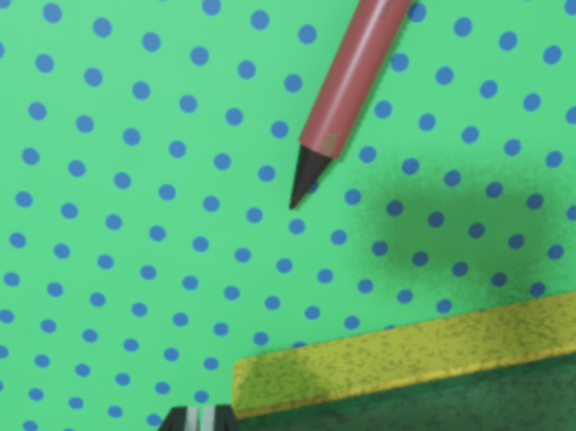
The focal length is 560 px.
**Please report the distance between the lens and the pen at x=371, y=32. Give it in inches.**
4.8

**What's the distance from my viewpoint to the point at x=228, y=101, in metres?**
0.136

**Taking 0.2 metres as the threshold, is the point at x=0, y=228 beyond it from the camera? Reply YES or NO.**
NO

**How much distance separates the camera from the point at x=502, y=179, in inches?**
5.8

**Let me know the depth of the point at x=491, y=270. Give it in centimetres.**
15.5

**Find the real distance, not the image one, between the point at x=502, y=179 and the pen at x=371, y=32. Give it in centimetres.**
5.4

